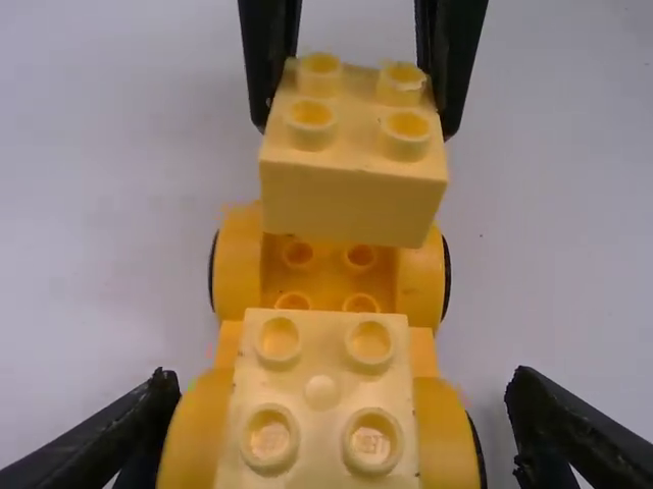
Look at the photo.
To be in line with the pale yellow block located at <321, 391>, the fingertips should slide 0.3 centimeters left.
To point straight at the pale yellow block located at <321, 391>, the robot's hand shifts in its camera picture up.
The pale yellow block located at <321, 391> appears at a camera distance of 7.0 centimeters.
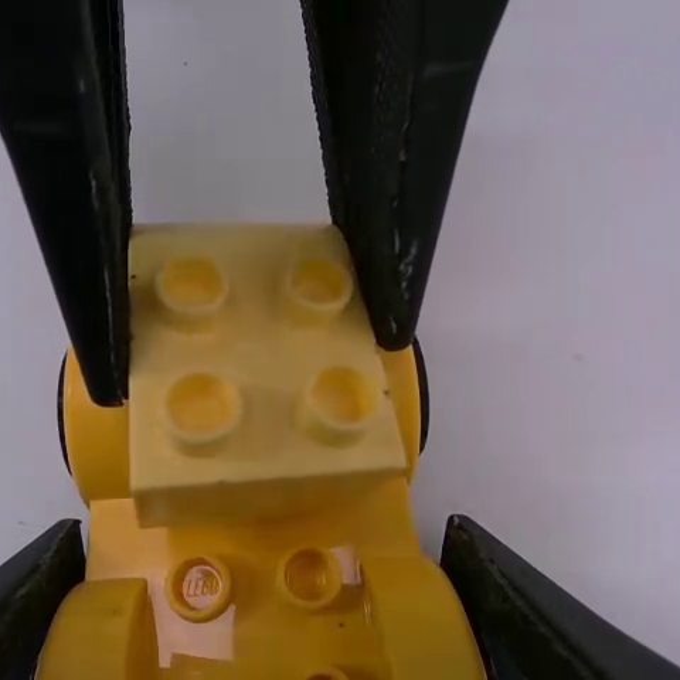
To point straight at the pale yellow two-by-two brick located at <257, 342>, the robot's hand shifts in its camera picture up.
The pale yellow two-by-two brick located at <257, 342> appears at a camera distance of 7.5 centimeters.
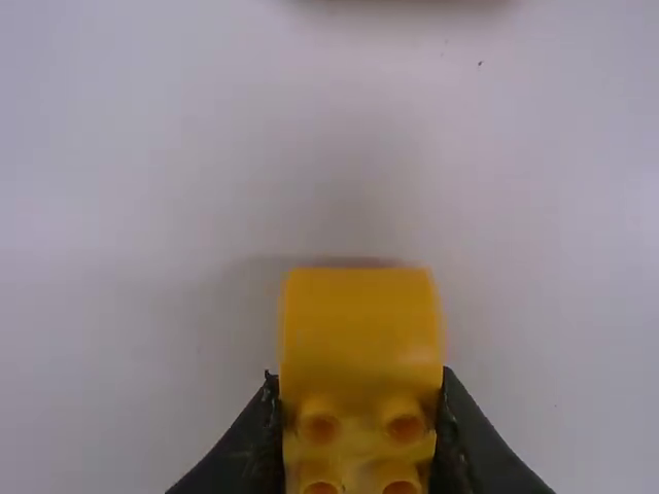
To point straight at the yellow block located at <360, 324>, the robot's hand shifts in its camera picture up.
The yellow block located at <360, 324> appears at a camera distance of 7.7 centimeters.
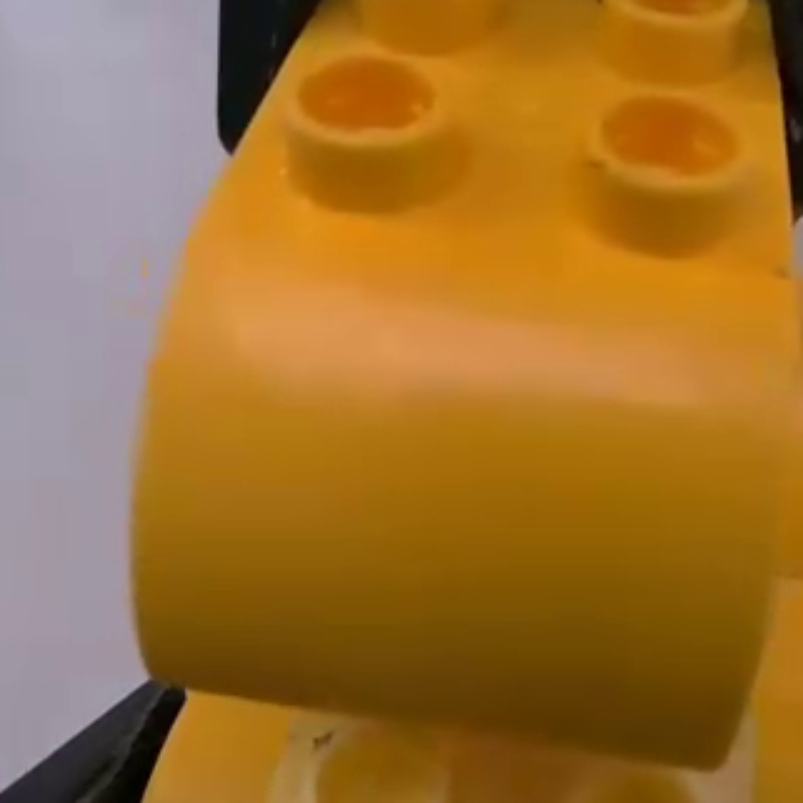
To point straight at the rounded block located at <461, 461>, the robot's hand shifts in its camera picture up.
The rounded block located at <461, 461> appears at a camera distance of 5.0 centimeters.
